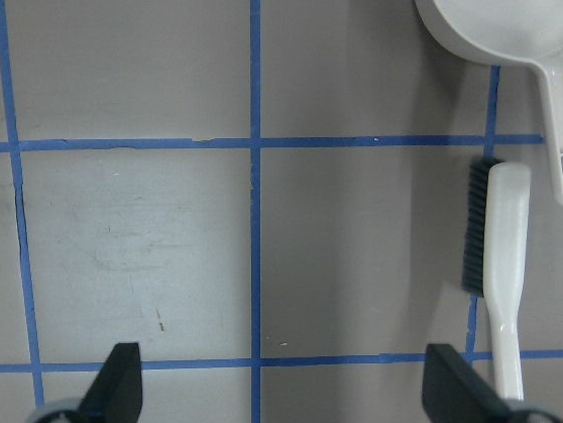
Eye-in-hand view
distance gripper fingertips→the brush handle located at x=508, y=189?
About 0.369 m.

